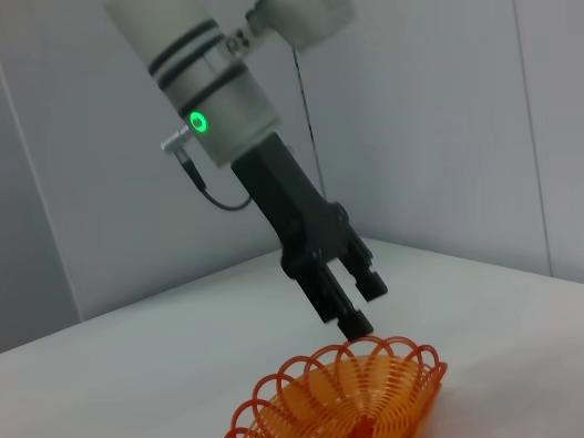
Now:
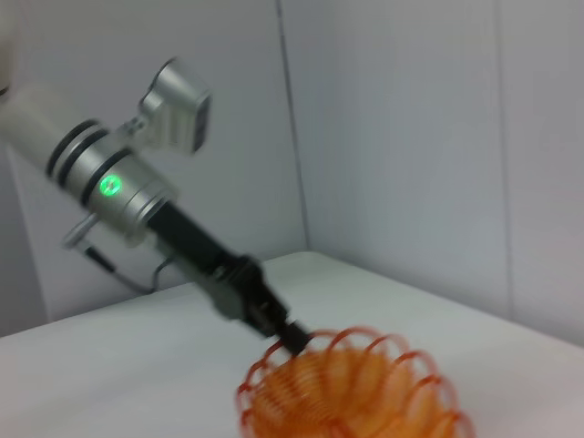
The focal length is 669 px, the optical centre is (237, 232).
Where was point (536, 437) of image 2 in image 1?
out of view
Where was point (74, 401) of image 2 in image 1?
[119, 391]
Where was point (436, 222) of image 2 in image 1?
[464, 186]
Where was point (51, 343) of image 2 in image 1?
[87, 340]
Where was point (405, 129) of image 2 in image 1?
[425, 96]
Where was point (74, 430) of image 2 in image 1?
[123, 417]
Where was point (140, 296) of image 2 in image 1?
[169, 289]
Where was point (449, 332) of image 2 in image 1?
[489, 293]
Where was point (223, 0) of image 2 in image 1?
out of view
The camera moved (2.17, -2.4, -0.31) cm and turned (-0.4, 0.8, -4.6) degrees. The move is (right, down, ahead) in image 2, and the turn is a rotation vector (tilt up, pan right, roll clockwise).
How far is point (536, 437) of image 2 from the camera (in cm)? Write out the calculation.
In image 1: out of view, so can't triangulate
Estimated depth ≈ 46.8 cm
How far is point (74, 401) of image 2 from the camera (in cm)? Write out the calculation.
In image 1: (119, 391)
Lens distortion: small
With the camera's turn undone = (119, 391) rotated by (0.4, -0.8, 4.6) degrees = (97, 376)
Parallax in y = 376 − 401 = -25 px
Pixels from centre = 376 − 232 = 144 px
Depth = (focal length × move down − pixels from centre × move ahead) / parallax = (669 × (-2.4) − 144 × (-0.31)) / (-25) = (-1605.6 − (-44.64)) / (-25) = -1560.96 / (-25) = 62.4 cm
